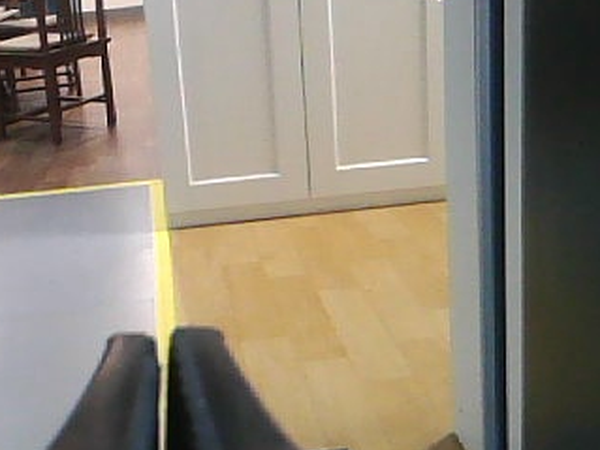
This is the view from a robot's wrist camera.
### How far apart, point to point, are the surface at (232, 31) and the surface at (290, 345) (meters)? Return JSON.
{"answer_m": 1.01}

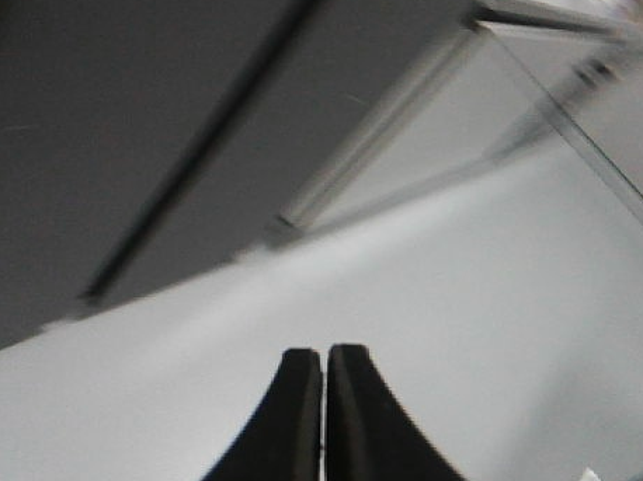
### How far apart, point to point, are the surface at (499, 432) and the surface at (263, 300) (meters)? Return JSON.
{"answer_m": 0.71}

